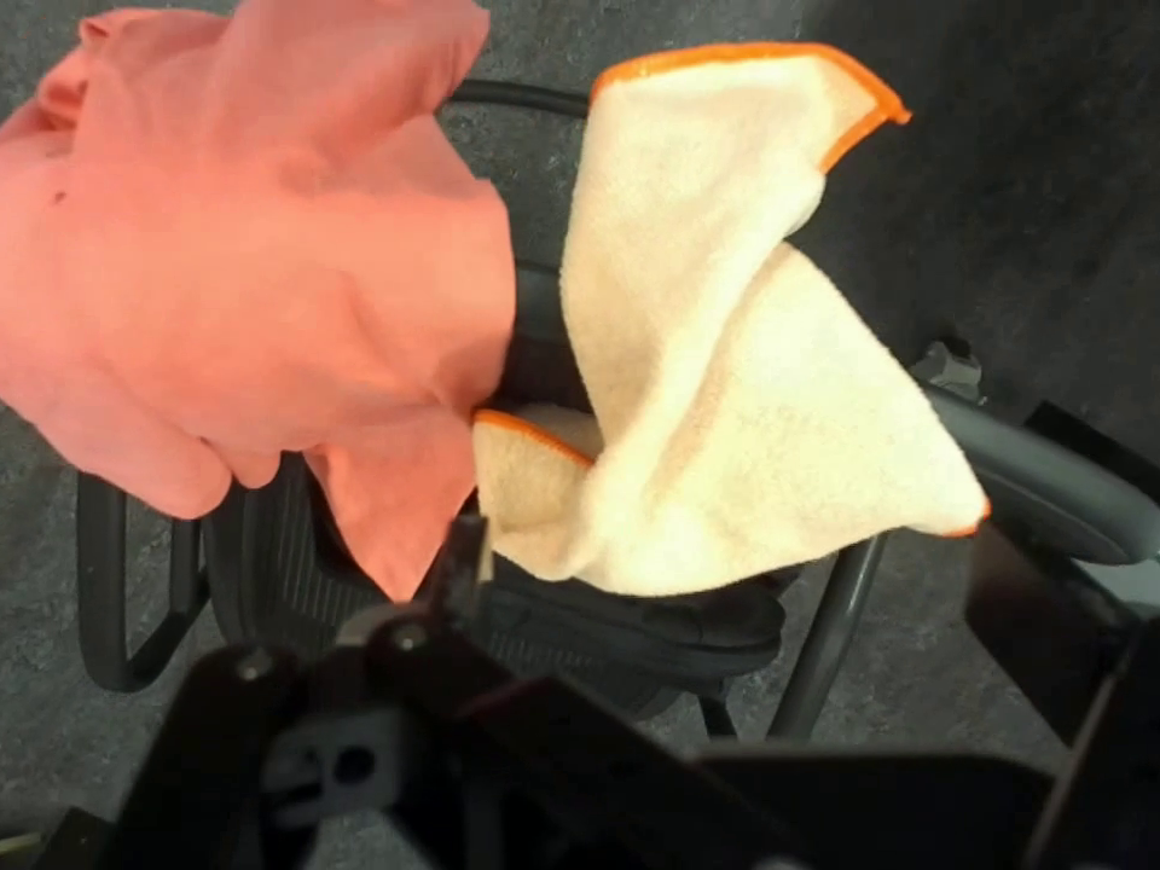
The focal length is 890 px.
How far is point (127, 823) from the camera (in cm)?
8.4
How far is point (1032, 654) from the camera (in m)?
0.14
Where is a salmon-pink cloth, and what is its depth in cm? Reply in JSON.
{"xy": [222, 266], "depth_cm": 24.1}
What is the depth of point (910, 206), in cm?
118.9
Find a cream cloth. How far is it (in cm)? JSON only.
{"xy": [730, 375], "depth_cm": 26.4}
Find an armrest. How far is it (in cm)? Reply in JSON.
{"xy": [1057, 473], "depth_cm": 30.5}
